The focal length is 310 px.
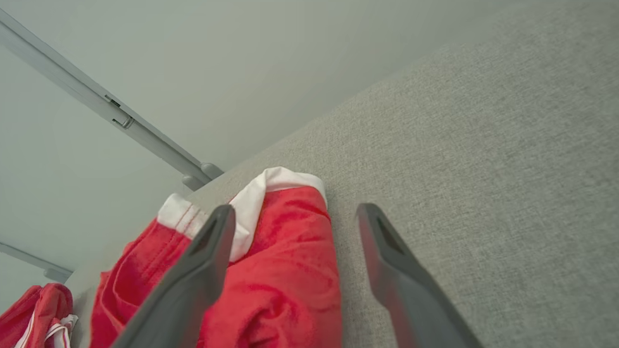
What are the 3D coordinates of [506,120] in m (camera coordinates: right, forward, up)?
(0.114, 0.189, 0.031)

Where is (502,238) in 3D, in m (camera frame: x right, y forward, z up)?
(0.090, 0.150, -0.031)

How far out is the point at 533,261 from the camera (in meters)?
0.138

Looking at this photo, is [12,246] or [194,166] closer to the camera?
[194,166]

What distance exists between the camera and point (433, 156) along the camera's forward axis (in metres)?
0.203

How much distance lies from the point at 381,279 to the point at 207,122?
0.627 metres

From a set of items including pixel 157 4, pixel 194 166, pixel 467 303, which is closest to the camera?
pixel 467 303

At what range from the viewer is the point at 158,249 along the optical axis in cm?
16.8

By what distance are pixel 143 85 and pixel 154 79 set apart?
30 millimetres

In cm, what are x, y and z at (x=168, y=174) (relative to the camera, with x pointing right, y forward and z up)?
(-34.9, 75.2, -0.2)

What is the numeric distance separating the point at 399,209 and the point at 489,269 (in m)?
0.059

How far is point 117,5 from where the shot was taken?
0.480 meters

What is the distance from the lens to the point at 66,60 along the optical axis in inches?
21.43

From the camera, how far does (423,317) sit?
68 mm

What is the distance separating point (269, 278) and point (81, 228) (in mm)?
1048

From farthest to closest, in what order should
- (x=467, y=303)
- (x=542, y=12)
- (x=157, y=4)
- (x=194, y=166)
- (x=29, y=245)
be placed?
(x=29, y=245) > (x=194, y=166) > (x=157, y=4) > (x=542, y=12) > (x=467, y=303)

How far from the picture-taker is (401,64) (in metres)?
0.550

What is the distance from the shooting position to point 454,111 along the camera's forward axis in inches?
8.55

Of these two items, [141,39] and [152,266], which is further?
[141,39]

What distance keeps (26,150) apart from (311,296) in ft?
2.879

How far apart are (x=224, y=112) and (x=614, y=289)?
2.000 ft

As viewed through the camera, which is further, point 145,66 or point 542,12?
point 145,66

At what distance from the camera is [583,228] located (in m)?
0.135
